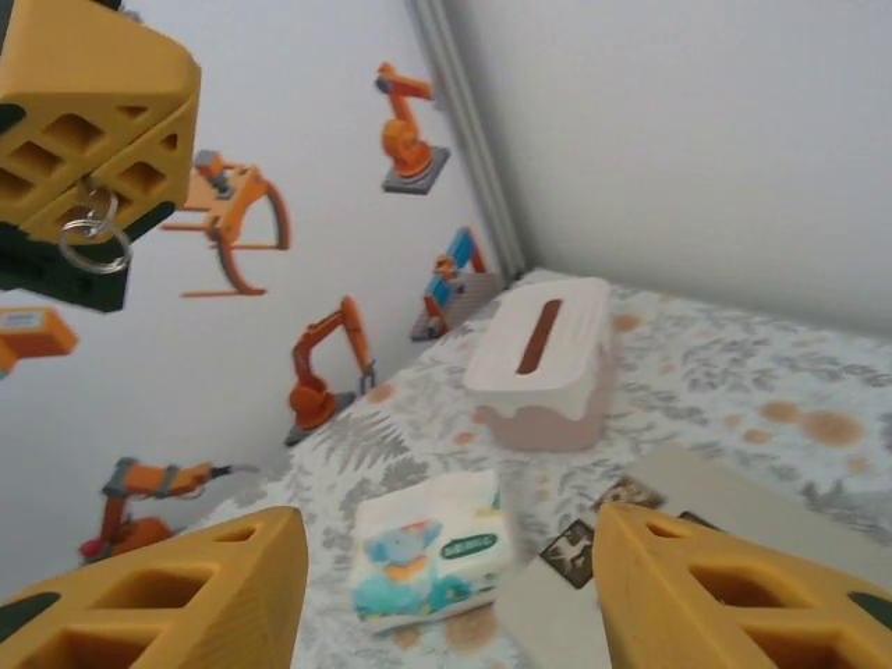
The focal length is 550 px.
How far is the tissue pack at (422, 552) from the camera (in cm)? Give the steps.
Physical size ≈ 14.2 cm
Endpoints: (350, 577), (512, 523)
Size in pixels = √((512 − 350)² + (577 − 523)²) = 171 px
Depth = focal length × physical size ÷ size in pixels = 550 × 14.2 ÷ 171 = 45.7 cm
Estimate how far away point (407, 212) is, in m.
0.824
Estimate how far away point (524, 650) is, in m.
0.320
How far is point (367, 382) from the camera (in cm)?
85.2
